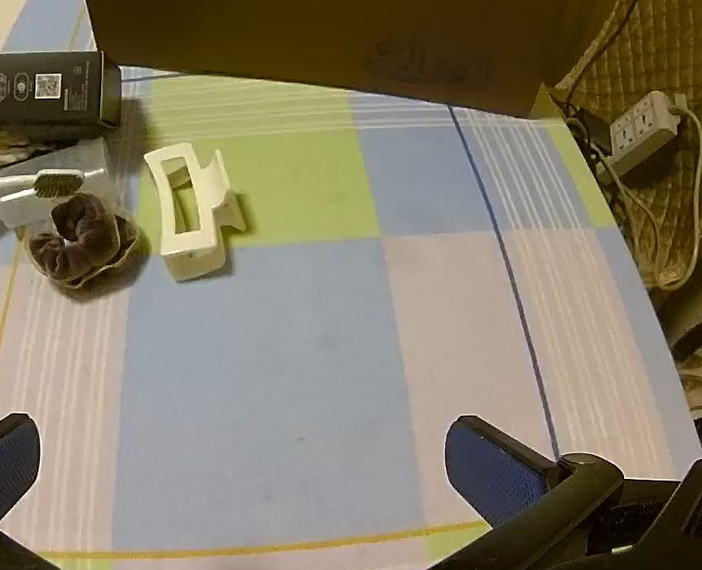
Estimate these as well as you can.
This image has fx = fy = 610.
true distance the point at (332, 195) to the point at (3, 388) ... 9.1 in
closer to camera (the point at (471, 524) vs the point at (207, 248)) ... The point at (471, 524)
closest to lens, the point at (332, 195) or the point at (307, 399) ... The point at (307, 399)
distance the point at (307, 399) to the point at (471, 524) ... 4.1 in
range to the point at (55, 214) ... 12.9 in
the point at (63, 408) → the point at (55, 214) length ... 4.5 in
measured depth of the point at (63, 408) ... 11.5 in
